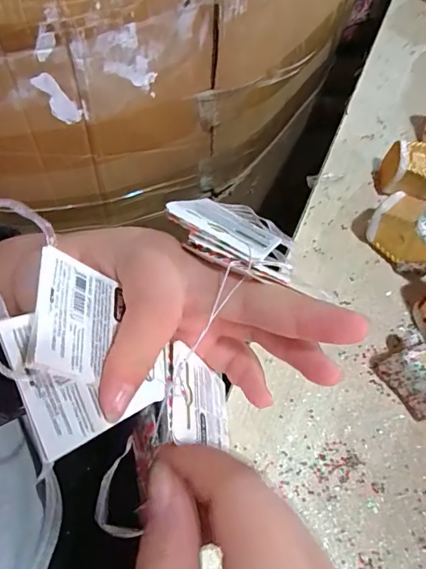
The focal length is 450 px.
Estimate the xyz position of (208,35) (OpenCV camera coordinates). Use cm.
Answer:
(-0.4, -23.1, 41.4)

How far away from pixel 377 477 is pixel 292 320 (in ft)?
0.851

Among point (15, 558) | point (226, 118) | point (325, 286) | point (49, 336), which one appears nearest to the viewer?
point (49, 336)

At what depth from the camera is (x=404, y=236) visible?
418mm

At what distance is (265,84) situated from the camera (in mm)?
514

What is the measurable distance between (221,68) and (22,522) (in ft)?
1.449

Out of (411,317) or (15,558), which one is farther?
(411,317)

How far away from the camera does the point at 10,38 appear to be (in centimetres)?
33.6

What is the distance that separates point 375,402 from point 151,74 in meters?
0.353

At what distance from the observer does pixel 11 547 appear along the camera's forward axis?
0.325 m

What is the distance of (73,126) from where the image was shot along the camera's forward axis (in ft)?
1.376

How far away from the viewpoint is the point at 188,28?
1.297 ft

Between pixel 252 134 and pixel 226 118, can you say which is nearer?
pixel 226 118

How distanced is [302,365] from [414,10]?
73.8cm

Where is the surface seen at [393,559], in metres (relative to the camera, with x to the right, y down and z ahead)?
(0.133, 0.202, 0.327)

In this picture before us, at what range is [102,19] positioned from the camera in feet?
1.131

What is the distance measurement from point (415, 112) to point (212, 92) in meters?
0.286

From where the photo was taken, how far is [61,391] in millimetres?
142

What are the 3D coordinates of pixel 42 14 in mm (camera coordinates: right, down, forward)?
(-124, -196, 324)

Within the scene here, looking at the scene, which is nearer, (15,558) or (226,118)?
(15,558)

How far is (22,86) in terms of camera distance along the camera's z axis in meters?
0.372

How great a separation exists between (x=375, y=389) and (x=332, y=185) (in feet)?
0.734

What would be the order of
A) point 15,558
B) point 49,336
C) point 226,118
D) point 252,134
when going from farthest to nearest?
point 252,134
point 226,118
point 15,558
point 49,336
